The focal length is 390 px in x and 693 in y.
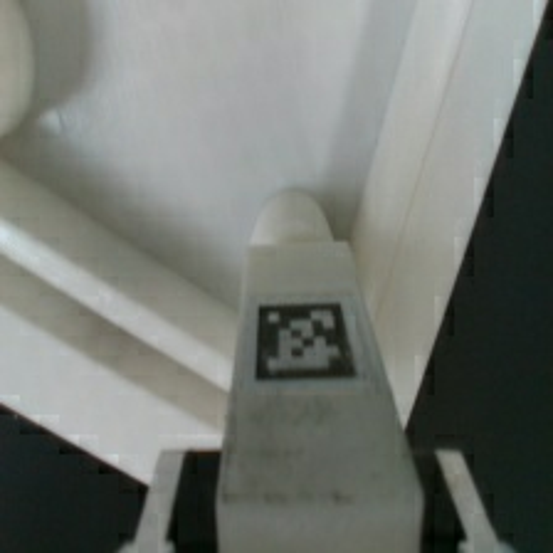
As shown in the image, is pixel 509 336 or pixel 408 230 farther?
pixel 509 336

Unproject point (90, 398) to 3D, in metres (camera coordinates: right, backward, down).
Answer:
(-0.063, -0.129, 0.024)

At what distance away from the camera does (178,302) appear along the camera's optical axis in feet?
0.444

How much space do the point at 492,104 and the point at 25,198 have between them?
0.488ft

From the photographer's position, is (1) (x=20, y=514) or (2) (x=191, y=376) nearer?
(2) (x=191, y=376)

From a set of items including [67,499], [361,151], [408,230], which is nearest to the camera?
[408,230]

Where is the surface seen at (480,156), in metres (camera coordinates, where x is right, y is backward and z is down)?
(0.060, -0.118, -0.020)

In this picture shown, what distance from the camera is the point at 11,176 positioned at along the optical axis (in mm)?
134

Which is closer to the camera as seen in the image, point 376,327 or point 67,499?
point 376,327

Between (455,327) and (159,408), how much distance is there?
118 mm

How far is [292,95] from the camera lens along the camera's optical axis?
0.139 m

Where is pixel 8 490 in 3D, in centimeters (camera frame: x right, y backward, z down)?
(-11.5, -16.5, 5.2)

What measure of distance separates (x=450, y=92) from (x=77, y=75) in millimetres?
121

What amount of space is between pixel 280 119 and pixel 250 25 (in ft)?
0.067

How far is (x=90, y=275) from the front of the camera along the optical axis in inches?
4.76

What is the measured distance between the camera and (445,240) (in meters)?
0.124

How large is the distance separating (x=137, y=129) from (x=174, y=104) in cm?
1.4

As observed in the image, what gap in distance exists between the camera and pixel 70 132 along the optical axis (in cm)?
13.7

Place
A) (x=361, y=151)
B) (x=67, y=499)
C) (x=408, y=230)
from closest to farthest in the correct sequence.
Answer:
(x=408, y=230)
(x=361, y=151)
(x=67, y=499)

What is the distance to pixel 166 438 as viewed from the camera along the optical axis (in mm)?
135

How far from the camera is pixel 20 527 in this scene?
16.9cm

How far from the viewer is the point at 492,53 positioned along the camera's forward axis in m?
0.113

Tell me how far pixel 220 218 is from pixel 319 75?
0.046 m
